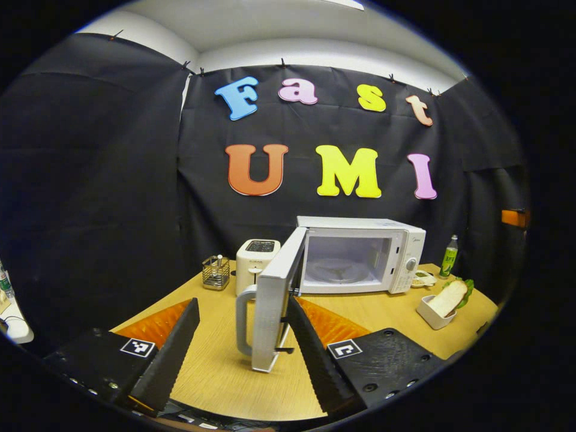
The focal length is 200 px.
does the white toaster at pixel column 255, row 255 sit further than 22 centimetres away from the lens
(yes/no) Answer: Yes
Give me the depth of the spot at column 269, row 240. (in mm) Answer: 629 millimetres
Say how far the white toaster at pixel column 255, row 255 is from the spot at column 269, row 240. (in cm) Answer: 15.9 centimetres
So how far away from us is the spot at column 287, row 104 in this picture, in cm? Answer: 86.5 centimetres
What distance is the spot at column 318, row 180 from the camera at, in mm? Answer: 894 millimetres
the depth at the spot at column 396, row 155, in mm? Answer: 871 millimetres
